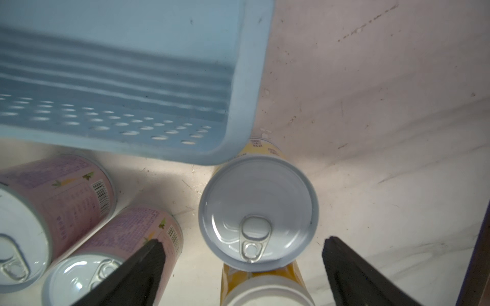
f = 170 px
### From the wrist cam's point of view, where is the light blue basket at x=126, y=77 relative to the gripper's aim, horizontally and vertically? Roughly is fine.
Left 4in / up 3in.

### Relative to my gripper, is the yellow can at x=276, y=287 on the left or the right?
Right.

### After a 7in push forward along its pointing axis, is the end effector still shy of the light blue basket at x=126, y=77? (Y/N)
N.

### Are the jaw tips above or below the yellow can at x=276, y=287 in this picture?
Above.

